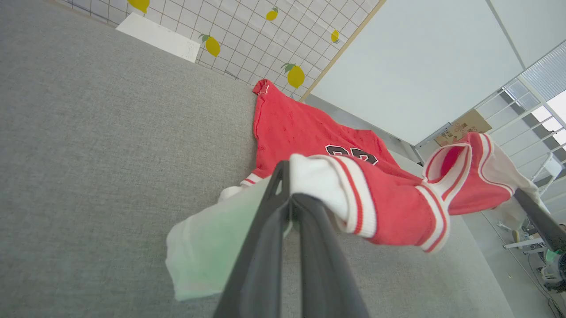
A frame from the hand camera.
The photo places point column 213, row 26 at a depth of 0.716m.
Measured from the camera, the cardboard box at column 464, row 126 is 2.236m away.
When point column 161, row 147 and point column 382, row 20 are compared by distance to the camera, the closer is point column 161, row 147.
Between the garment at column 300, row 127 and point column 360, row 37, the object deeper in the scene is point column 360, row 37.
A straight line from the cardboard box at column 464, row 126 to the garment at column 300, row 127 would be 2.688m long.
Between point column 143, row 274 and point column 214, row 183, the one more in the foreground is point column 143, row 274.
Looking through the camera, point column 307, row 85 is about 0.934m away.
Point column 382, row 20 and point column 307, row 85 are 0.429m apart.
